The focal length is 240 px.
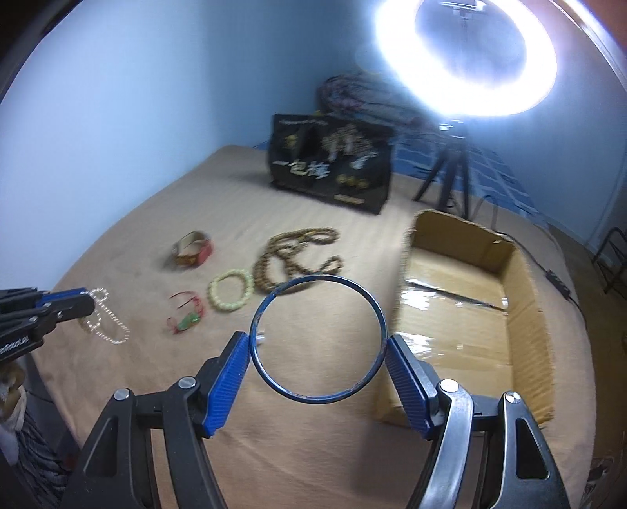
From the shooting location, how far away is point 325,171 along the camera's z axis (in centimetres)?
39.9

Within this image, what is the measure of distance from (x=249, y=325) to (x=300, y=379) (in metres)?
0.080

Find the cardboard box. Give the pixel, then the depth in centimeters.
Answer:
[521, 274], 23.1 centimeters

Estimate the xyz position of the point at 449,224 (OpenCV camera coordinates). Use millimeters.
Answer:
(183, -67, 289)

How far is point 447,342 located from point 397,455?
5.05 inches

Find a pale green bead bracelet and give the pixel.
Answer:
[231, 292]

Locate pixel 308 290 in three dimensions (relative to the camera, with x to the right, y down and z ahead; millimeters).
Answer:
(-7, 21, 279)

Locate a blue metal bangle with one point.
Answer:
[318,396]

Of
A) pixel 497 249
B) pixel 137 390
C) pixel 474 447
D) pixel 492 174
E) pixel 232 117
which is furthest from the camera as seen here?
pixel 492 174

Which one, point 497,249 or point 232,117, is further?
point 232,117

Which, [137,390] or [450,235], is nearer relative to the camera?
[137,390]

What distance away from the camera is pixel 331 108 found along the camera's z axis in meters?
0.968

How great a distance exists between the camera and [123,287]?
0.277 meters

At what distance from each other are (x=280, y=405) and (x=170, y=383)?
11.8cm

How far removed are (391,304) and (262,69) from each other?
0.848 meters

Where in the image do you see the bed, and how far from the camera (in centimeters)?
(333, 450), 16.0 centimeters

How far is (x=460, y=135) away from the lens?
28.1 centimetres

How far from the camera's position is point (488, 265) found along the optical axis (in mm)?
293

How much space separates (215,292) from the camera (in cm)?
27.5

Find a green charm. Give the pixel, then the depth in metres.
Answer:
(190, 320), 0.247 metres

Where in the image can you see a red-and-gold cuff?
(192,249)

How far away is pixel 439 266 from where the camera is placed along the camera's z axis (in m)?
0.300

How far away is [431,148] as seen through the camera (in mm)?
795
